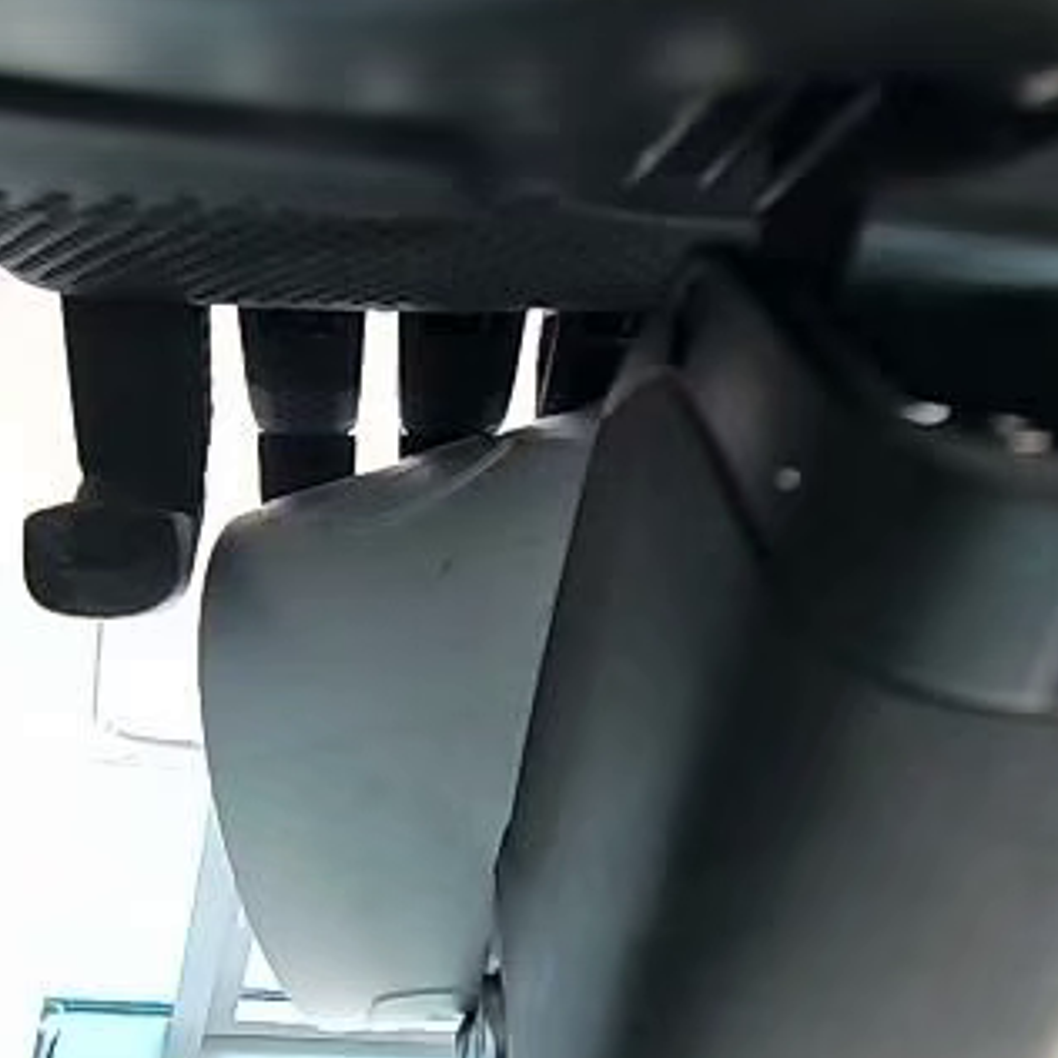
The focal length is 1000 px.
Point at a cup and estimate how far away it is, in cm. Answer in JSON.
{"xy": [359, 721], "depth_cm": 10.5}
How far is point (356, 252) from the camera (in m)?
0.075
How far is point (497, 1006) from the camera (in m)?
0.101
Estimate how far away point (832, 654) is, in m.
0.045
